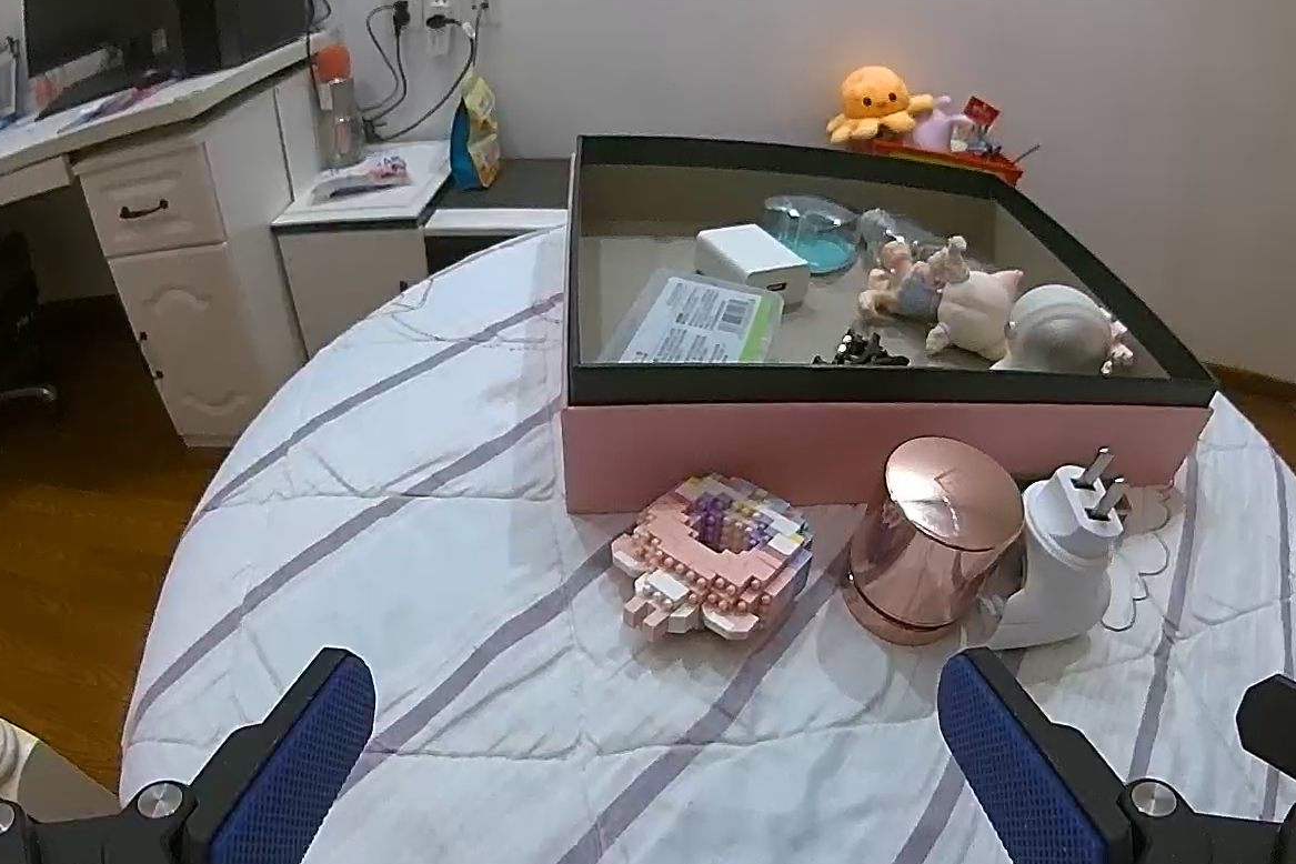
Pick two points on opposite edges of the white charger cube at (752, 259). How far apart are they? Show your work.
Real size ~ 6.3 cm
Opposite edges: (698, 233), (809, 287)
Apparent size = sqrt((809 - 698)**2 + (287 - 233)**2) = 123 px
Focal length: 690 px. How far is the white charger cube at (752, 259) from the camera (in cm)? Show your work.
Distance = focal length * real size / apparent size = 690 * 6.3 / 123 = 35.3 cm
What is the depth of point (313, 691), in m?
0.089
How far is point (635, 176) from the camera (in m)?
0.377
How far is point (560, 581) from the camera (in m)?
0.211
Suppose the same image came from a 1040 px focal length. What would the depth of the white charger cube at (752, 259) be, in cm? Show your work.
Distance = focal length * real size / apparent size = 1040 * 6.3 / 123 = 53.3 cm
